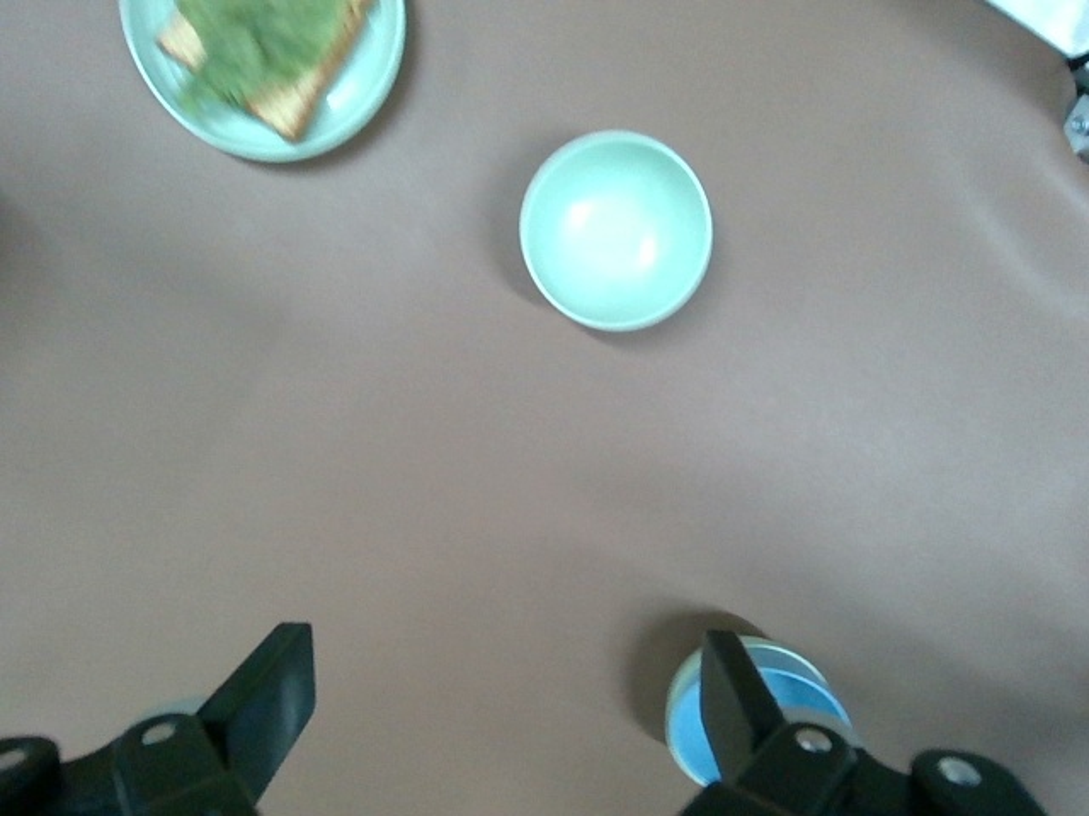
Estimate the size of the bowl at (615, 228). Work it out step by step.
Real size ≈ 13.9 cm
Edge pixels: (615, 131), (615, 330)
Size in pixels = 330 - 131 = 199 px
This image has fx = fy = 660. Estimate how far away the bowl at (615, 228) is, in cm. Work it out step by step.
Distance from the camera = focal length × real size / size in pixels = 660 × 13.9 / 199 = 46.1 cm
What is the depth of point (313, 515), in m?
0.549
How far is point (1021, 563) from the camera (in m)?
0.569
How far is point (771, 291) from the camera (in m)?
0.528
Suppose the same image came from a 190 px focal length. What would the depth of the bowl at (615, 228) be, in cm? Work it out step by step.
Distance from the camera = focal length × real size / size in pixels = 190 × 13.9 / 199 = 13.3 cm
